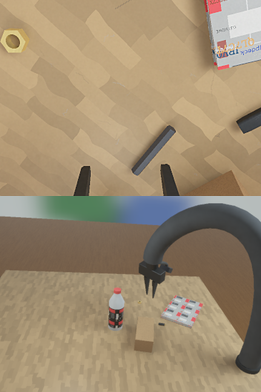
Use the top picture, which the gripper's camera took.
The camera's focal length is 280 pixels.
Q: Checking: how far is the spot at (176,27) from my camera right now?
Options: 20 cm | 14 cm
A: 20 cm
Q: What's the distance to the plug located at (258,117) from the camera position?
Options: 10 cm | 21 cm
A: 21 cm
Q: How far would I have to move to get from the plug located at (258,117) to the nut located at (9,43) in a straight line?
Options: 8 cm | 5 cm | 12 cm | 20 cm
A: 20 cm
Q: Give me the range from the camera to the nut located at (9,43).
Options: 74 cm | 11 cm | 20 cm | 39 cm
A: 20 cm
Q: distance camera the spot at (96,81)
Options: 38 cm | 22 cm | 12 cm
A: 22 cm
